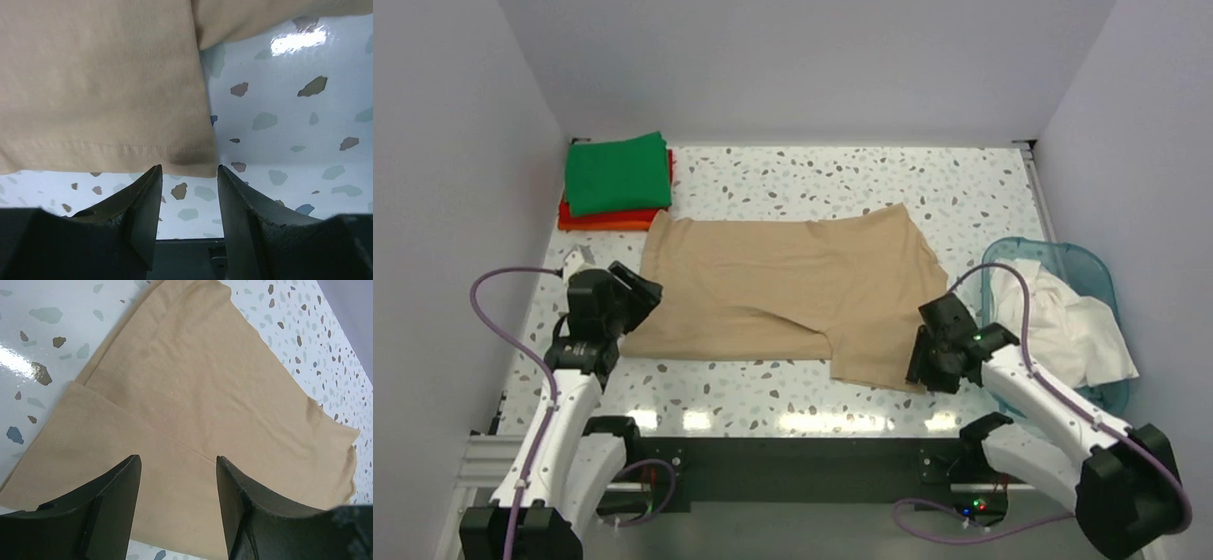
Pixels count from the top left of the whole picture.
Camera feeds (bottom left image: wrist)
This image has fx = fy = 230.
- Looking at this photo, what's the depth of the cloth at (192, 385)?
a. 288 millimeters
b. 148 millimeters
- a. 288 millimeters
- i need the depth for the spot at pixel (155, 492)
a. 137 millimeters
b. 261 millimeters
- b. 261 millimeters
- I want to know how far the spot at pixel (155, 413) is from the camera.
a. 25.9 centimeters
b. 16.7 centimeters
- a. 25.9 centimeters
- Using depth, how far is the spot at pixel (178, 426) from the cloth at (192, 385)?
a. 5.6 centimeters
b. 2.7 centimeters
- a. 5.6 centimeters
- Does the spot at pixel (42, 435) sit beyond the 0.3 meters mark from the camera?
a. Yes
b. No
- b. No
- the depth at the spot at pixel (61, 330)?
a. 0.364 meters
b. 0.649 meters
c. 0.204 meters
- c. 0.204 meters
